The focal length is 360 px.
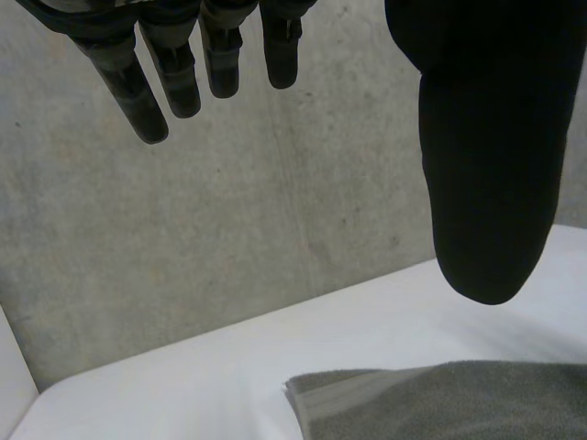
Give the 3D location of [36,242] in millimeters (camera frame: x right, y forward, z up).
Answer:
(-464, 641, -35)

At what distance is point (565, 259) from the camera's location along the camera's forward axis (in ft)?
2.469

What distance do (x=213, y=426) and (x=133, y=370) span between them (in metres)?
0.261

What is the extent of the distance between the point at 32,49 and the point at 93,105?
119 millimetres

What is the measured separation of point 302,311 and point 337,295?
0.088 meters

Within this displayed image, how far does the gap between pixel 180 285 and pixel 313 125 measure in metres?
0.422

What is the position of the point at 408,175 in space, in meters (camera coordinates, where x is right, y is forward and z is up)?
(0.258, 0.812, 0.107)

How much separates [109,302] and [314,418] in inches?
17.95

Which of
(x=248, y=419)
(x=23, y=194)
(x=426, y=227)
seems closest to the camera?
(x=248, y=419)

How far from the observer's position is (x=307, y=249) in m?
0.778

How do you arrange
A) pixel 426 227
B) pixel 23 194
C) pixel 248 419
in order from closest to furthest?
pixel 248 419 < pixel 23 194 < pixel 426 227

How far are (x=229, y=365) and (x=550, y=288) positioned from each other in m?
0.605

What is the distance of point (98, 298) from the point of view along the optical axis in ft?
2.244

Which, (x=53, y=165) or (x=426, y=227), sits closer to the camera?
(x=53, y=165)

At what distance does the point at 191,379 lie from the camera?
0.597m

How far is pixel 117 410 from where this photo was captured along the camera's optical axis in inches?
22.01

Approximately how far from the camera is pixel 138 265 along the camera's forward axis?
69.3 cm

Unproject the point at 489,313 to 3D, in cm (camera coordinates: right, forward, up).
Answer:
(33.9, 62.3, -15.9)

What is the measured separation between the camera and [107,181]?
0.654m

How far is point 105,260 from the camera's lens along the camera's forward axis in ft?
2.217

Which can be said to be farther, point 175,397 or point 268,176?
point 268,176

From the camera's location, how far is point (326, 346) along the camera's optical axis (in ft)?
1.989

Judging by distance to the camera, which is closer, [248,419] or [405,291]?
[248,419]
